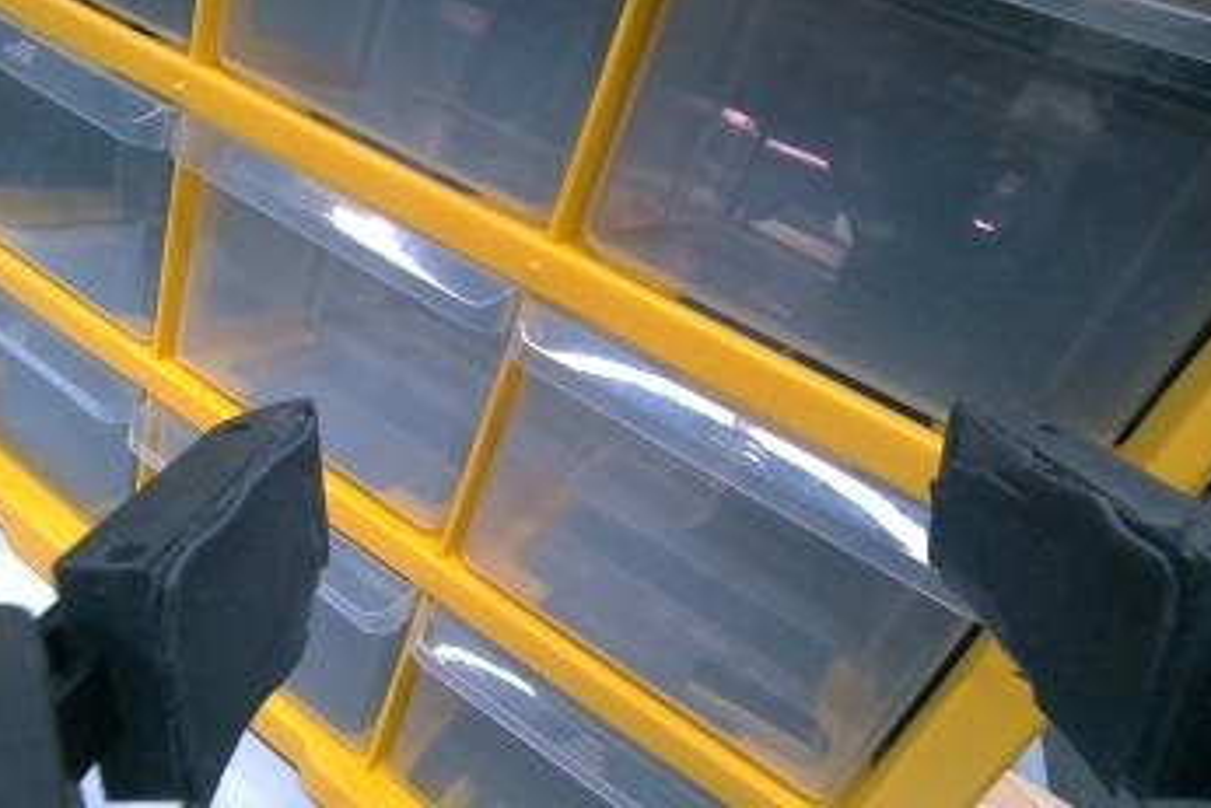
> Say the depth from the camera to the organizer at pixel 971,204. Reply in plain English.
About 137 mm.
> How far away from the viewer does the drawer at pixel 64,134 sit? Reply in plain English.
Around 245 mm.
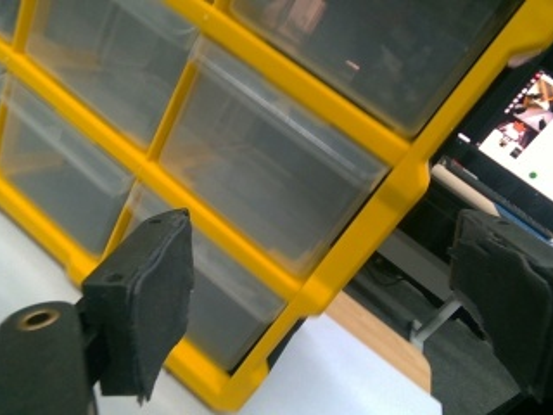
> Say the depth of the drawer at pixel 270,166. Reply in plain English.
About 199 mm.
